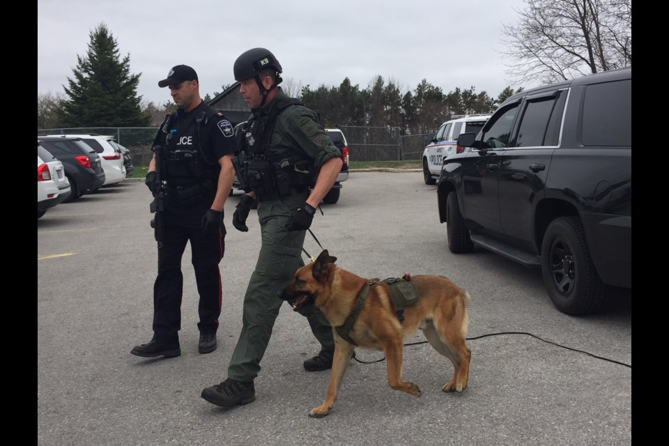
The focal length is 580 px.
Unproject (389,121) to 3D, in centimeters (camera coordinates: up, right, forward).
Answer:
(670, 361, 3819)

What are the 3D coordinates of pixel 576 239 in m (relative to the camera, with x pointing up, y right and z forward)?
(-0.12, 1.84, 4.39)

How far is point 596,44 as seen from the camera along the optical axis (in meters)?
21.1

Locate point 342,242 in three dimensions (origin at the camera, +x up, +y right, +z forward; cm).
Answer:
(-28, 12, 844)

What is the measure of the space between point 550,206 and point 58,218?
35.5ft

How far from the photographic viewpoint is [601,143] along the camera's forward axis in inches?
165

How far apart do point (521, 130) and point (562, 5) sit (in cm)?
1862

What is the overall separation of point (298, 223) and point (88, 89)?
134ft

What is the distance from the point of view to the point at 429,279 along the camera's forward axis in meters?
3.47

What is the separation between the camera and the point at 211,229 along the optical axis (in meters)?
3.98

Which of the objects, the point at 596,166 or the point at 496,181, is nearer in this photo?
the point at 596,166

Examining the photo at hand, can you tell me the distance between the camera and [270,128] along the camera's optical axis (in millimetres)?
3555

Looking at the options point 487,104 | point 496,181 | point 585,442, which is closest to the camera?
point 585,442

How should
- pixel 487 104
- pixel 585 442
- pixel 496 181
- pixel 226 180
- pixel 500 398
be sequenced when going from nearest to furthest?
pixel 585 442 → pixel 500 398 → pixel 226 180 → pixel 496 181 → pixel 487 104

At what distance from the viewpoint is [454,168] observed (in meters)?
6.96

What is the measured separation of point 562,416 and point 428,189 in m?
13.4

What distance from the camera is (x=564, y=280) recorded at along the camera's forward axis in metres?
4.68

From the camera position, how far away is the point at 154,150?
421 cm

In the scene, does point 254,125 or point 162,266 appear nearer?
point 254,125

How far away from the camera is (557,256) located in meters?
4.78

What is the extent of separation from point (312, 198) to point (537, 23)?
21.8 meters

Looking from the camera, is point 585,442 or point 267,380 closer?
point 585,442

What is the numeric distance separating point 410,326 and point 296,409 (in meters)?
0.79
